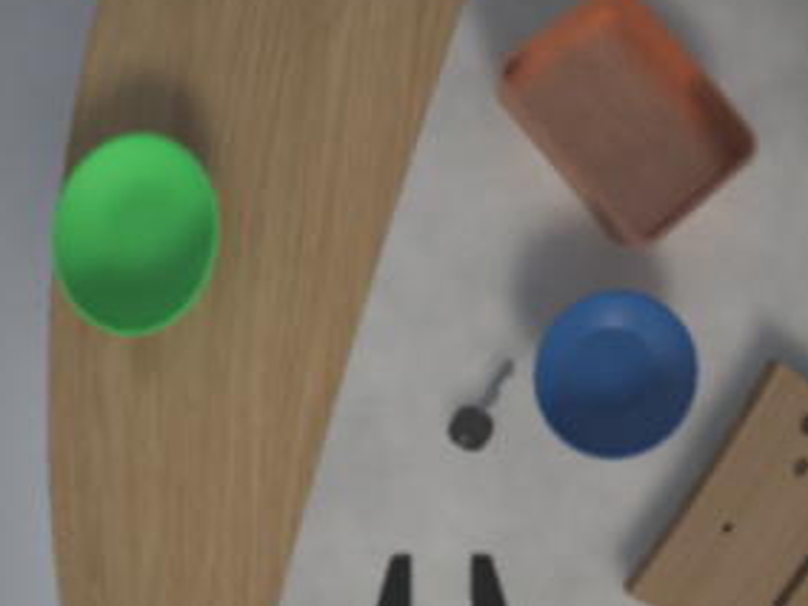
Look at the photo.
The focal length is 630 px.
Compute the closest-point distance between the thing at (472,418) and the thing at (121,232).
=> roughly 0.148 metres
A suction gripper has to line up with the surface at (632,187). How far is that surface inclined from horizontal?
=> roughly 0°
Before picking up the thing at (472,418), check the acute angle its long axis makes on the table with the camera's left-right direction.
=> roughly 59°
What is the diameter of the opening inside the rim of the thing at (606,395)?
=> roughly 0.082 metres
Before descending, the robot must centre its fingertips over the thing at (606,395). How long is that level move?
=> roughly 0.078 metres
